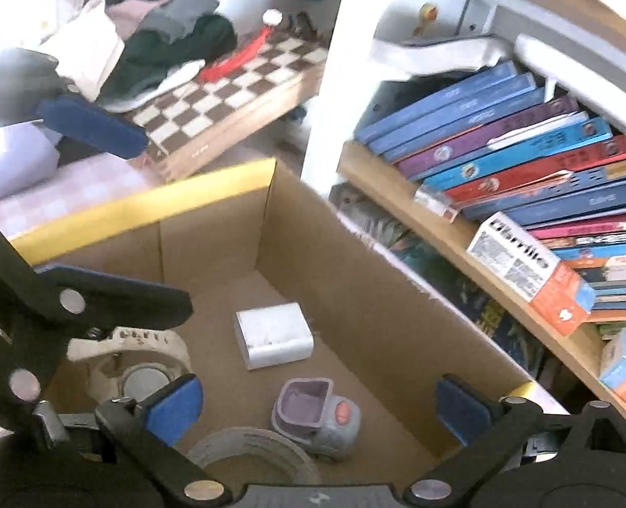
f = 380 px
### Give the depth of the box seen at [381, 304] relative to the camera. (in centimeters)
25

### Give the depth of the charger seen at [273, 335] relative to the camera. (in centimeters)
28

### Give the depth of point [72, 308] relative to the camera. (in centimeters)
8

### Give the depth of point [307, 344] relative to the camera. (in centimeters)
28

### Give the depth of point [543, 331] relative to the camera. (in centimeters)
33

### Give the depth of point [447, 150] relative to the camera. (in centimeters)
43

